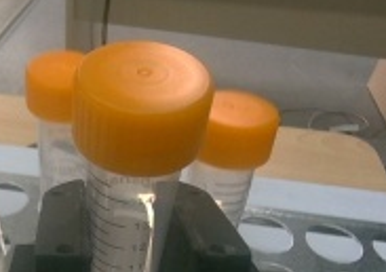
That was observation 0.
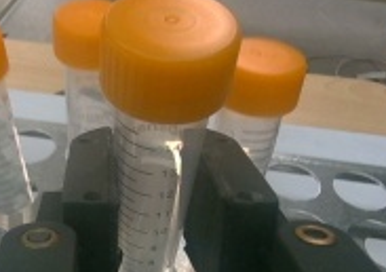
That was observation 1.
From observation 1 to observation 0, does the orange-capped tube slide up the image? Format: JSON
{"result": "no"}
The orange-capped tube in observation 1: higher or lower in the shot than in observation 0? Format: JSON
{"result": "higher"}
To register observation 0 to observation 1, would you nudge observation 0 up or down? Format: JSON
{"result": "up"}
